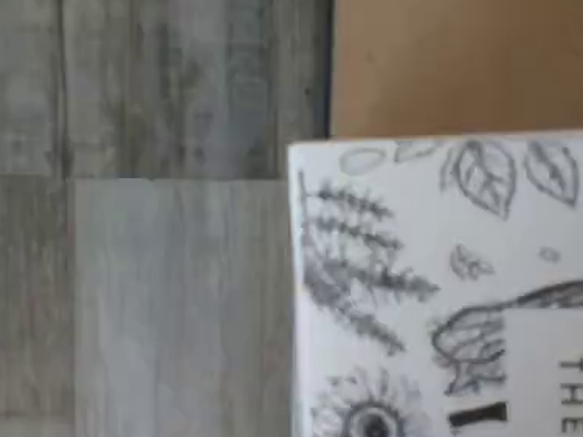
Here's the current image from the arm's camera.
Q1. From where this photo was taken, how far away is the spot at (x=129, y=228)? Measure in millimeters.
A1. 377 mm.

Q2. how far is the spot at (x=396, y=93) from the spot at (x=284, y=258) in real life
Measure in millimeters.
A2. 99 mm.

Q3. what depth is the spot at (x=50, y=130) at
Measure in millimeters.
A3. 375 mm.

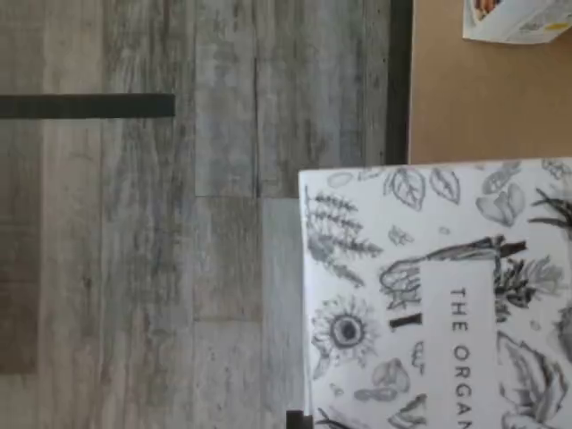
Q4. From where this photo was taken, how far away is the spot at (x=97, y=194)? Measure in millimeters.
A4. 421 mm.

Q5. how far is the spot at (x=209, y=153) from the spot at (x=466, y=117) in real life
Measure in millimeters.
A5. 192 mm.

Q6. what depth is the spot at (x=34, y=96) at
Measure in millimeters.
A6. 420 mm.

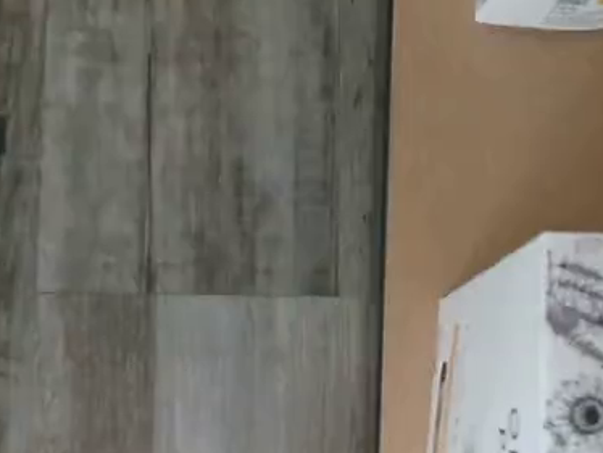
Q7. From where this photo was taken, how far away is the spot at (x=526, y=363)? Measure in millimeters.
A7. 195 mm.

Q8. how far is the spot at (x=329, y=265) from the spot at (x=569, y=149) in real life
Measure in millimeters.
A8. 124 mm.

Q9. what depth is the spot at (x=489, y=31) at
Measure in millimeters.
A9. 382 mm.

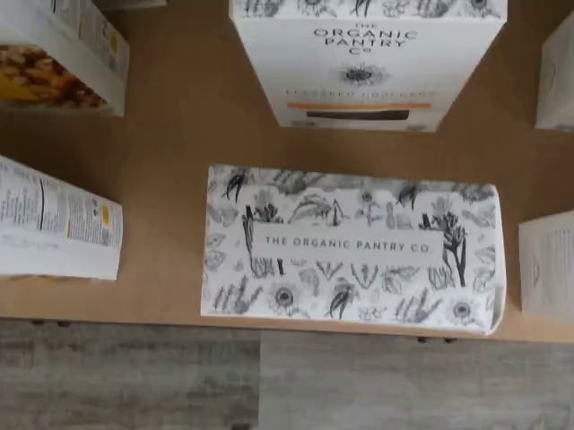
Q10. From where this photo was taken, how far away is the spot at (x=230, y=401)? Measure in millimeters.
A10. 468 mm.

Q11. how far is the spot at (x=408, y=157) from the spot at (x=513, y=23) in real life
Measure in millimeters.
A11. 134 mm.

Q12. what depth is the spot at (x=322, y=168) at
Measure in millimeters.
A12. 413 mm.

